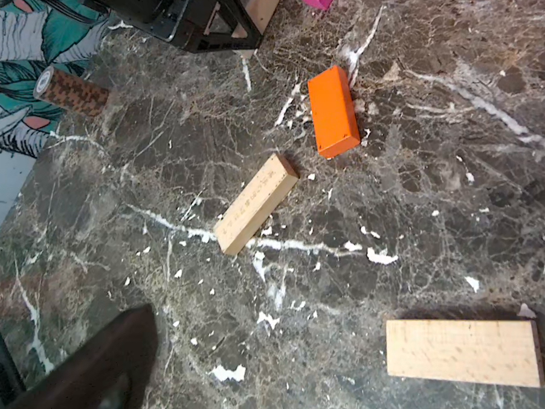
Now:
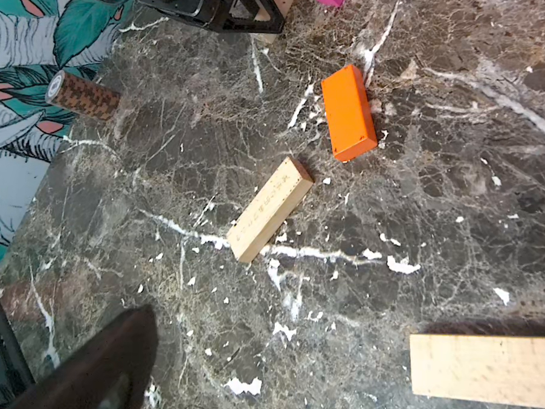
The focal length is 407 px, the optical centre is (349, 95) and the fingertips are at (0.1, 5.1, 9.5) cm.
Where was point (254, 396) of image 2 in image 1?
[238, 382]
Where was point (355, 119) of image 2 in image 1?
[339, 118]
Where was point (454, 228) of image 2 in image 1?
[430, 221]
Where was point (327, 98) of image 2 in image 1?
[313, 97]
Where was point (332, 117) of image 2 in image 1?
[317, 116]
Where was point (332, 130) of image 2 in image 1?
[317, 128]
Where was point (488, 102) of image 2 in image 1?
[464, 103]
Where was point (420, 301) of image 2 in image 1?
[397, 289]
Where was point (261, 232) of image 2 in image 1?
[247, 225]
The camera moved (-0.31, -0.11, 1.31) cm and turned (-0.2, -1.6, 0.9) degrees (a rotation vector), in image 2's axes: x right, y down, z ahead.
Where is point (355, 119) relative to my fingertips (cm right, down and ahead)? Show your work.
In image 1: (339, 118)
Lens distortion: small
Corrected for the turn = (339, 118) rotated by (0.2, 1.6, -0.9) degrees = (351, 117)
Parallax in x = 351 - 355 = -4 px, too small to triangulate
Depth ~ 28.0 cm
Right of the camera = (x - centre x) * depth / focal length = (355 - 349) * 28.0 / 407 = 0.4 cm
Down from the camera = (y - centre y) * depth / focal length = (119 - 95) * 28.0 / 407 = 1.7 cm
From the fingertips = (right, down, depth) - fingertips = (0.4, 1.7, 28.0) - (0.1, 5.1, 9.5) = (0.3, -3.4, 18.5) cm
Between the fingers? no
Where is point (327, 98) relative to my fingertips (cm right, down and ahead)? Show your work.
In image 1: (313, 97)
Lens distortion: small
Corrected for the turn = (313, 97) rotated by (0.2, 1.6, -0.9) degrees = (324, 96)
Parallax in x = 324 - 327 = -3 px, too small to triangulate
Depth ~ 30.3 cm
Right of the camera = (x - centre x) * depth / focal length = (327 - 349) * 30.3 / 407 = -1.6 cm
Down from the camera = (y - centre y) * depth / focal length = (98 - 95) * 30.3 / 407 = 0.2 cm
From the fingertips = (right, down, depth) - fingertips = (-1.6, 0.2, 30.3) - (0.1, 5.1, 9.5) = (-1.7, -4.9, 20.8) cm
Between the fingers? no
